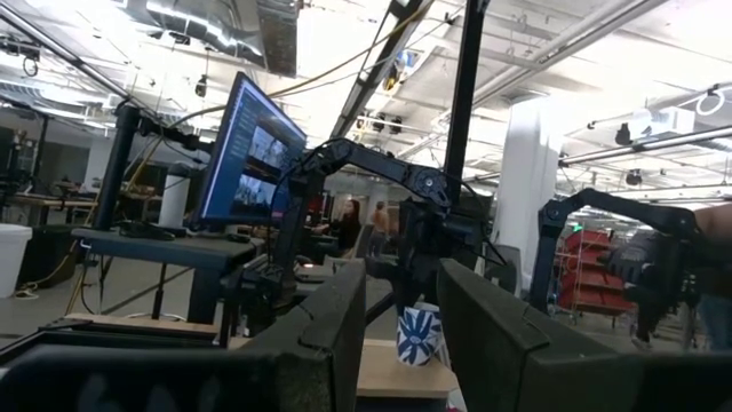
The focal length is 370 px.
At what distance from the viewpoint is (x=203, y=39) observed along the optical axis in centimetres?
330.9

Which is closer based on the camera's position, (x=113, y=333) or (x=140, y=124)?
(x=113, y=333)

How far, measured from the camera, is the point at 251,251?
3.855 feet

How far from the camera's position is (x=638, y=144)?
3707 millimetres

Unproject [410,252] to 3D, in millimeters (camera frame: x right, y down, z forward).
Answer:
(72, 76, 660)

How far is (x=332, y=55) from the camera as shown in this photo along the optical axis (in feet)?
11.722

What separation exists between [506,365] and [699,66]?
4139 millimetres

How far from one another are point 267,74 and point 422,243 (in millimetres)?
3940

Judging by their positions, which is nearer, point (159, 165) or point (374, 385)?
point (374, 385)

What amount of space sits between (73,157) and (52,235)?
1.868m

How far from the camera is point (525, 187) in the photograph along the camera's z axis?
3553 millimetres

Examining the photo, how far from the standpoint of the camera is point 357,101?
3.266 m

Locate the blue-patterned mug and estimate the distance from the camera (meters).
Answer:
(418, 335), 0.664 meters

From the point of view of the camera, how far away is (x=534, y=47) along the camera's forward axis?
9.828 feet

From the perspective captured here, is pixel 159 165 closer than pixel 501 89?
Yes

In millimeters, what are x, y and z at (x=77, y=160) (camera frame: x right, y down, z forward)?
(-3586, -602, 4498)

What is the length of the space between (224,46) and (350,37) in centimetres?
116.9

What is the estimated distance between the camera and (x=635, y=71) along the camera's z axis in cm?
316.8
